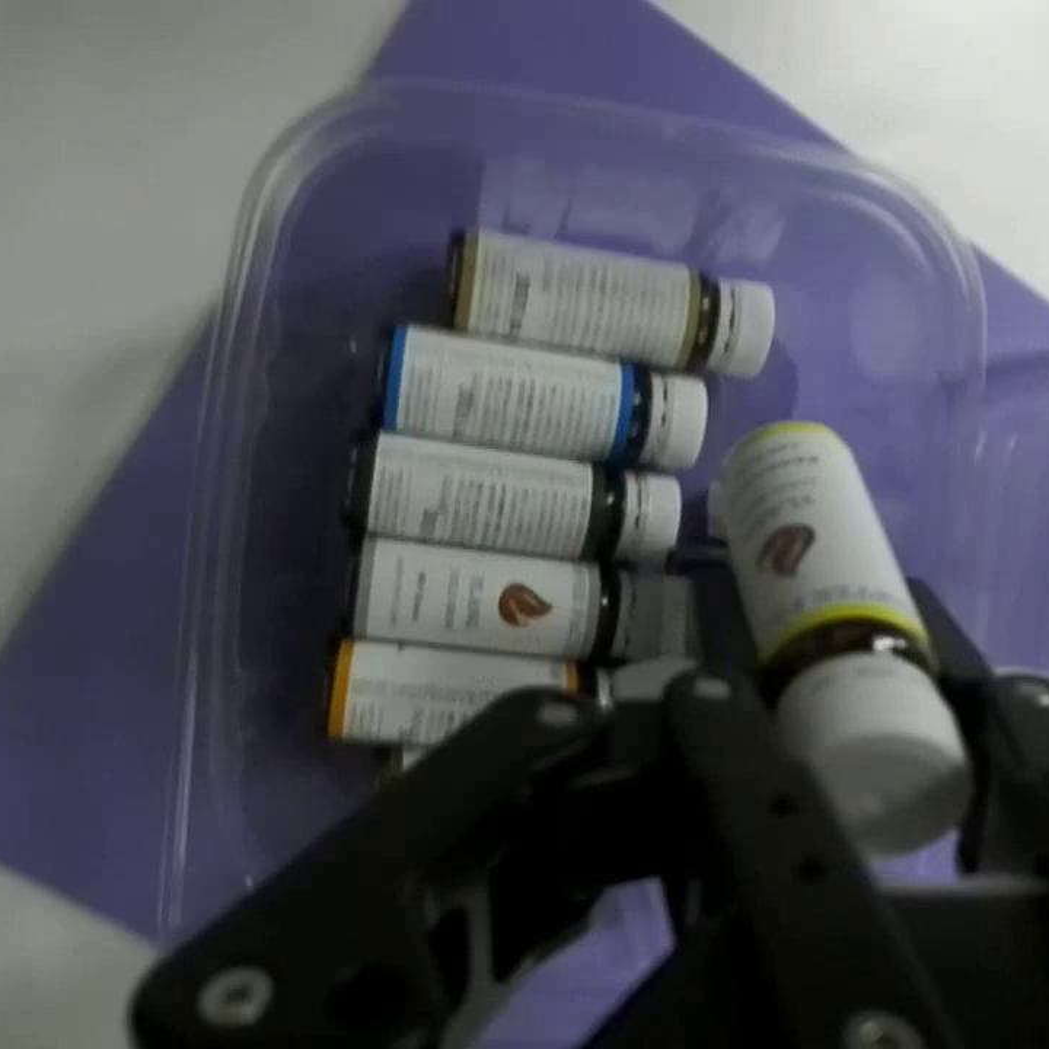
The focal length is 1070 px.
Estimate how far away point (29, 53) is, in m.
0.237
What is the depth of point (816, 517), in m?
0.165
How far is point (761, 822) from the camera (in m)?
0.095
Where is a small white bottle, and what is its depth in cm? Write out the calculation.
Position in the image: (605, 303)
Opposite edges: (449, 276), (773, 334)
Span in the image = sqrt((773 - 449)^2 + (334 - 276)^2) = 329 px
Physical span: about 7.6 cm
Distance from the camera = focal length * physical span / span in the image = 1070 * 7.6 / 329 = 24.7 cm
